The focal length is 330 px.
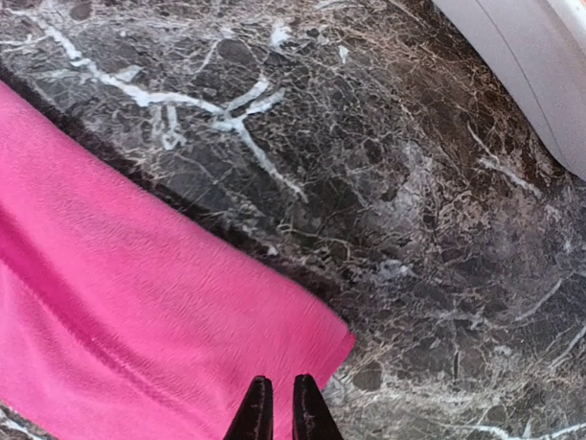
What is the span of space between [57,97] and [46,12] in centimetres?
6.3

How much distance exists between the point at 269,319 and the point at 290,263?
0.026 m

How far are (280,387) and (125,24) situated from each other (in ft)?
0.625

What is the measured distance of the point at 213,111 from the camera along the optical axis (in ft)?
0.448

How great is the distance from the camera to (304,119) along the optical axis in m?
0.138

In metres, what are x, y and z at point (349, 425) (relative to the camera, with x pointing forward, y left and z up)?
(0.147, -0.030, -0.106)

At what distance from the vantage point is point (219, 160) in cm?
13.8

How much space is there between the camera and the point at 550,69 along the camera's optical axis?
9.1 centimetres

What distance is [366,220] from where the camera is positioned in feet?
0.465

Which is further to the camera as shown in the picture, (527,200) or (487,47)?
(527,200)

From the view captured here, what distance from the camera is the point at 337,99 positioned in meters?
0.138

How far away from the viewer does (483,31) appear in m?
0.114

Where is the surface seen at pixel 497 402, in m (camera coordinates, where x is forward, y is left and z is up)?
(0.151, -0.124, -0.109)

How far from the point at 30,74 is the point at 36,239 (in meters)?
0.094

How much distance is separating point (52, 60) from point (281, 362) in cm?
19.4

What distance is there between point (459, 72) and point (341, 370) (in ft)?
0.519

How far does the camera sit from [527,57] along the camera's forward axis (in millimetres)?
100

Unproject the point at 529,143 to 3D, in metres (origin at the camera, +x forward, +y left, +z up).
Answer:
(0.144, -0.129, 0.042)

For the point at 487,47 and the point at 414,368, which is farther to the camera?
the point at 414,368

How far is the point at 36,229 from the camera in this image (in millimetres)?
125
